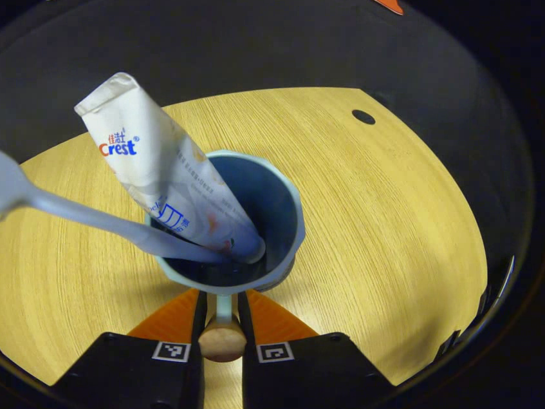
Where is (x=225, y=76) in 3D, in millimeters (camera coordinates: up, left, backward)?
(278, 73, -316)

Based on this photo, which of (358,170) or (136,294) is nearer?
(136,294)

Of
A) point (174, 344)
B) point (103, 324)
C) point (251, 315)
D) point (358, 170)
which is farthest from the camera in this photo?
point (358, 170)

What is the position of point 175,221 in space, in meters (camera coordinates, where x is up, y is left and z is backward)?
(-0.009, 0.042, -0.082)

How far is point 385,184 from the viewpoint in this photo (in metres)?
0.313

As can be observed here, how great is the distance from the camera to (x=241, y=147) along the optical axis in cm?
30.8

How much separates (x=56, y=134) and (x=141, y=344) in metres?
0.452

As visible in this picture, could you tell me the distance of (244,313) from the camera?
10.0cm

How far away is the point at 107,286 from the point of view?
168mm

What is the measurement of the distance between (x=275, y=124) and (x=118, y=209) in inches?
12.06

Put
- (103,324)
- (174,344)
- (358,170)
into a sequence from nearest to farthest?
(174,344)
(103,324)
(358,170)

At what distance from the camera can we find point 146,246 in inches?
2.76

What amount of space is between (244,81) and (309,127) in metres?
0.171

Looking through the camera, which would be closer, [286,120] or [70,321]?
[70,321]

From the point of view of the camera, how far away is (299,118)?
37.0cm

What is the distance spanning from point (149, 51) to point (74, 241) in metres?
0.356

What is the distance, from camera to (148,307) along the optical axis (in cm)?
17.0

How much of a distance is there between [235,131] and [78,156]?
31.3 centimetres

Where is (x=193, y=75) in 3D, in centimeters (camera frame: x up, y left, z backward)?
(26.6, 12.4, -28.1)

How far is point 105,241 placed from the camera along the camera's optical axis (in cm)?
19.6

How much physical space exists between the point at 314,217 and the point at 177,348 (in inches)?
8.94

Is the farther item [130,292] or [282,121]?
[282,121]

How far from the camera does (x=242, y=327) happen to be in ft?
0.290
